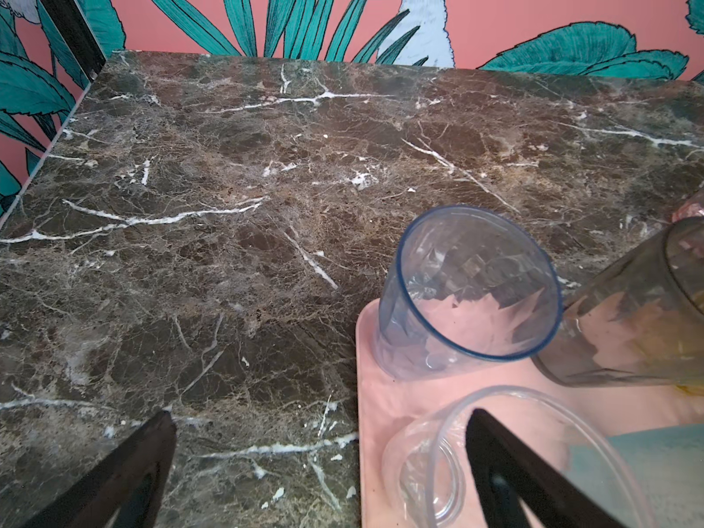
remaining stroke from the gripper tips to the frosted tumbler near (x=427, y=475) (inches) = 0.2
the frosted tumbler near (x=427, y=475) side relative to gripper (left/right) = right
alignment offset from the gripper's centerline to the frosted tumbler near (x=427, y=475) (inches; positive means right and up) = 1.7, -1.3
